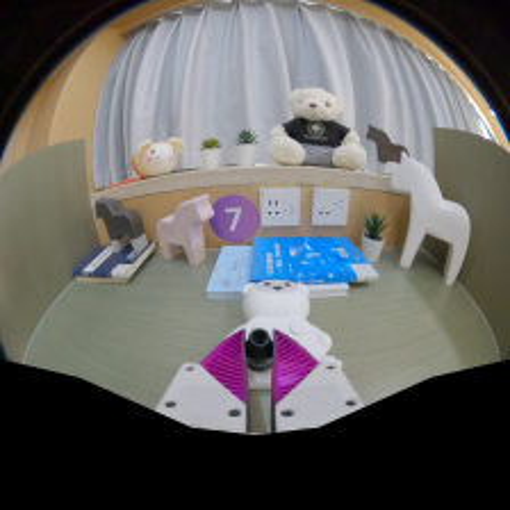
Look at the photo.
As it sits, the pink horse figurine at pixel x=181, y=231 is 139 mm tall.
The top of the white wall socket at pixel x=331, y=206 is 139 mm above the table.
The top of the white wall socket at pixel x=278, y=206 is 135 mm above the table.
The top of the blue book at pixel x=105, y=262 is 31 mm above the table.
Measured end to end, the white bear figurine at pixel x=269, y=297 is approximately 81 mm.
